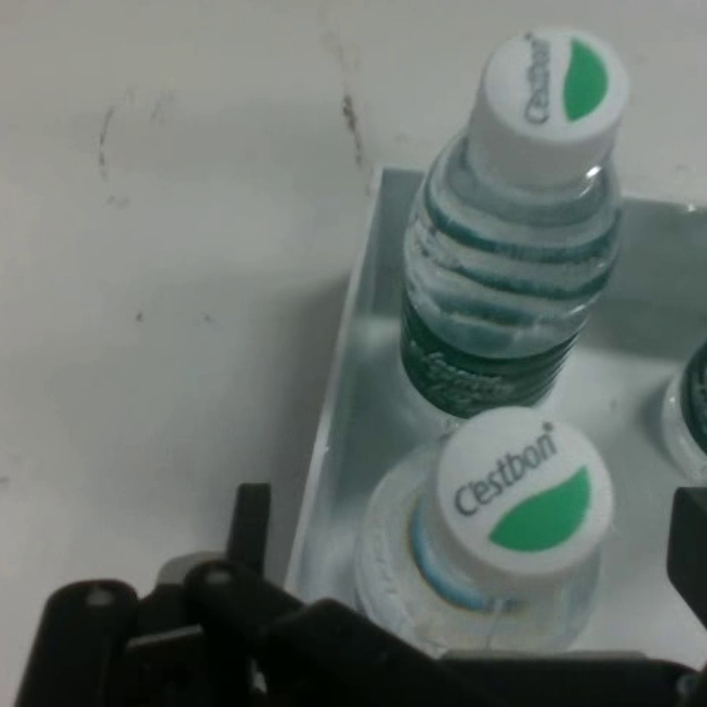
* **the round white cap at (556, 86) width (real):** 3.1 centimetres
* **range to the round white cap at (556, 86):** 19.7 centimetres
